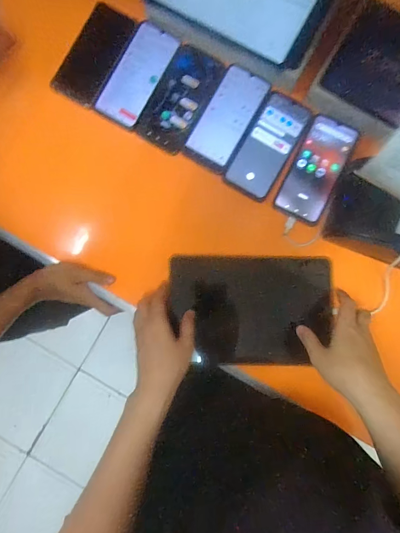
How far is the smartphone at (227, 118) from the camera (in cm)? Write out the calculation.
Opposite edges: (252, 74), (201, 162)
Physical span parallel to the image plane: about 16.0 cm
Apparent span = sqrt((252 - 201)^2 + (162 - 74)^2) = 102 px
Focal length: about 330 px
Depth = focal length * physical span / apparent span = 330 * 16.0 / 102 = 51.8 cm
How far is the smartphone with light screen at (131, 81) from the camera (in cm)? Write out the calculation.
Opposite edges: (160, 30), (111, 119)
Physical span parallel to the image plane: about 15.8 cm
Apparent span = sqrt((160 - 111)^2 + (119 - 30)^2) = 102 px
Depth = focal length * physical span / apparent span = 330 * 15.8 / 102 = 51.1 cm
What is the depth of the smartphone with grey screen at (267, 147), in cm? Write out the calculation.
Opposite edges: (294, 100), (242, 191)
Physical span parallel to the image plane: about 16.3 cm
Apparent span = sqrt((294 - 242)^2 + (191 - 100)^2) = 105 px
Depth = focal length * physical span / apparent span = 330 * 16.3 / 105 = 51.2 cm
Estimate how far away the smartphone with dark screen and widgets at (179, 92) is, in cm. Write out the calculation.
Opposite edges: (205, 53), (153, 144)
Physical span parallel to the image plane: about 16.3 cm
Apparent span = sqrt((205 - 153)^2 + (144 - 53)^2) = 105 px
Depth = focal length * physical span / apparent span = 330 * 16.3 / 105 = 51.2 cm
